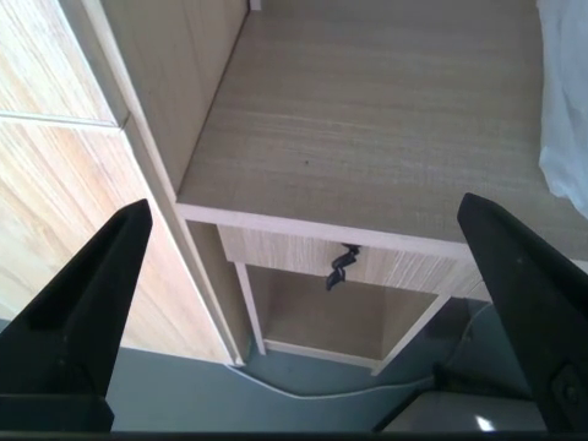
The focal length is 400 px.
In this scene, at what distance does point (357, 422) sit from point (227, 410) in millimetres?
306

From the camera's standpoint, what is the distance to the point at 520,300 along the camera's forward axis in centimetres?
10.2

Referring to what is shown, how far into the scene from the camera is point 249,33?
1.704 feet

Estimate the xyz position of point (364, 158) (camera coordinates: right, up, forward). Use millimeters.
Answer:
(71, 62, 412)

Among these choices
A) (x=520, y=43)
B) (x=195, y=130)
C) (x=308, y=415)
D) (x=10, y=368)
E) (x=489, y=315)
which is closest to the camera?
(x=10, y=368)

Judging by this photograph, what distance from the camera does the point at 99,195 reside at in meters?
0.354

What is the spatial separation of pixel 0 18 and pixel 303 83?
0.315 m

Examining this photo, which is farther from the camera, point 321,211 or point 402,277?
point 402,277

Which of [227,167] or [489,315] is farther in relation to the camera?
[489,315]

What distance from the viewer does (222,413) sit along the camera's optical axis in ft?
3.033

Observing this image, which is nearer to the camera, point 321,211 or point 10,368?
point 10,368

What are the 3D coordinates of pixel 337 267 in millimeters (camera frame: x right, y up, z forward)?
(43, -49, 407)

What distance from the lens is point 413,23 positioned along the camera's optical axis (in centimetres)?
54.2

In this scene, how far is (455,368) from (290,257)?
2.374ft

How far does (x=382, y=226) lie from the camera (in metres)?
0.370

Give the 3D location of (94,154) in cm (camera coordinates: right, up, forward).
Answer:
(-15.8, 5.2, 30.4)

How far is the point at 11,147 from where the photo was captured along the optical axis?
0.307 meters

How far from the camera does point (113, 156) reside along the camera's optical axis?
0.303m

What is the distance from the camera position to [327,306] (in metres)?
0.937

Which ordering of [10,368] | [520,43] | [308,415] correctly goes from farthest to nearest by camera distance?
[308,415] > [520,43] > [10,368]

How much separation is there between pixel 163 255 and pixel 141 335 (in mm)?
414

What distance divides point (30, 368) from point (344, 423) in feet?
3.221

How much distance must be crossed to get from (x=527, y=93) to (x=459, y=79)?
7.5cm
